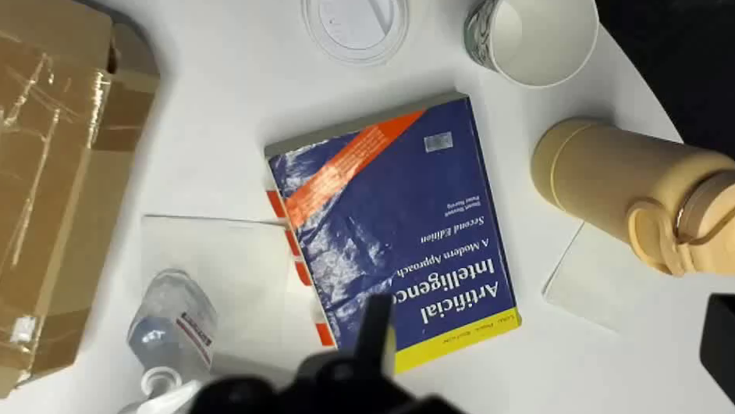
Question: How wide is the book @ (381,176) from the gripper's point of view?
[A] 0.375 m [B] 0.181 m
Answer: B

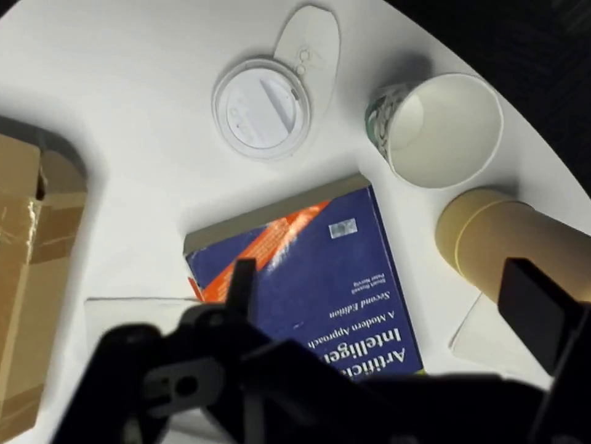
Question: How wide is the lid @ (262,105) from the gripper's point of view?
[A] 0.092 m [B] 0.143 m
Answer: A

